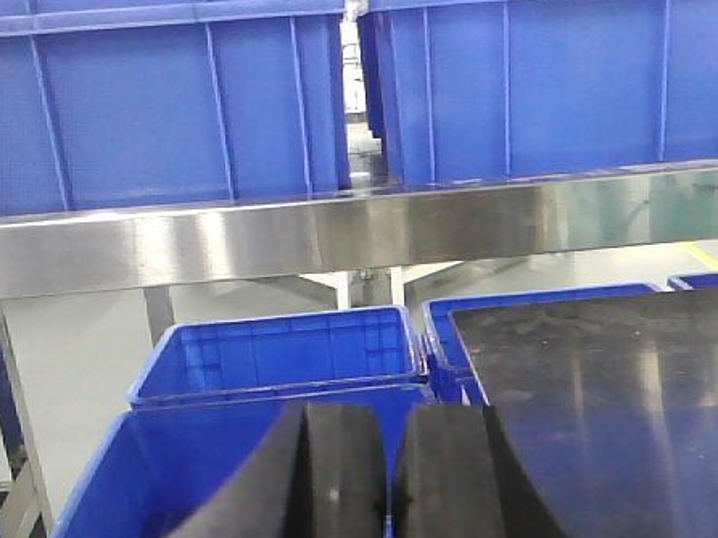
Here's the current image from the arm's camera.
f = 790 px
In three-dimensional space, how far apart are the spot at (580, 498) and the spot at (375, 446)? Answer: About 312 millimetres
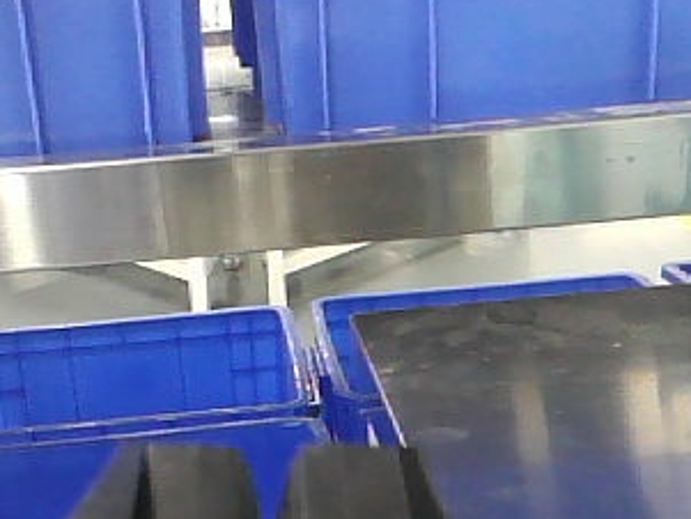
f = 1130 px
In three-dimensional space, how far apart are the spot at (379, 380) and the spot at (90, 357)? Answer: About 863 millimetres
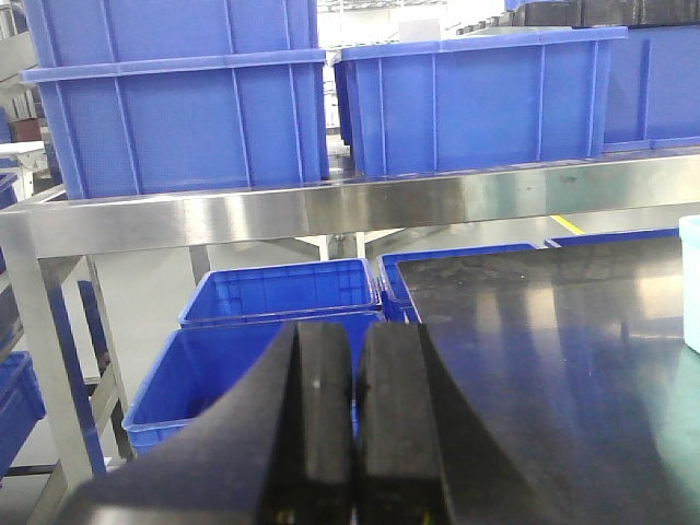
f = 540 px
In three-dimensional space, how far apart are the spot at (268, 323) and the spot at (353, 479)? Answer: About 1033 millimetres
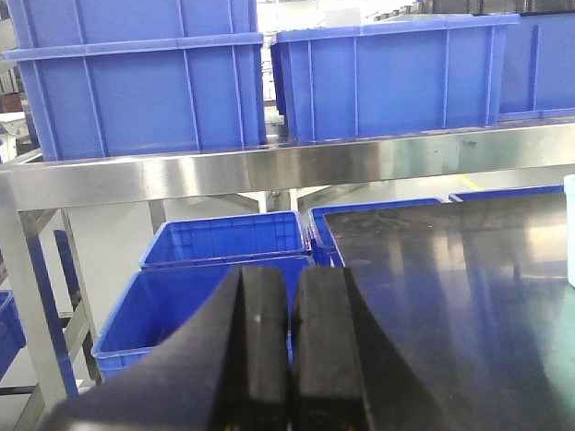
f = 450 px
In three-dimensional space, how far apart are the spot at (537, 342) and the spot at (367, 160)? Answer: About 340 millimetres
